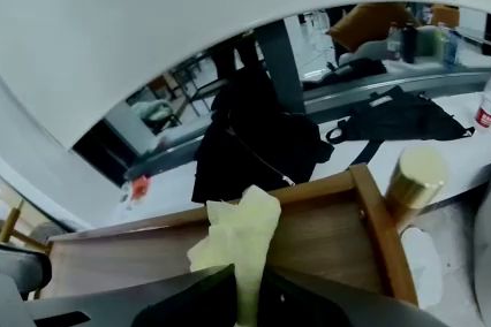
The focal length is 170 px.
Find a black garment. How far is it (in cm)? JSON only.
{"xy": [265, 146], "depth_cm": 47.8}
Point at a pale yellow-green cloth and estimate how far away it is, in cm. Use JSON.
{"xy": [242, 229], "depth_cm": 11.4}
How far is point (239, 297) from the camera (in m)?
0.095
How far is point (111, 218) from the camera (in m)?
0.731
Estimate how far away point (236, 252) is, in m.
0.107
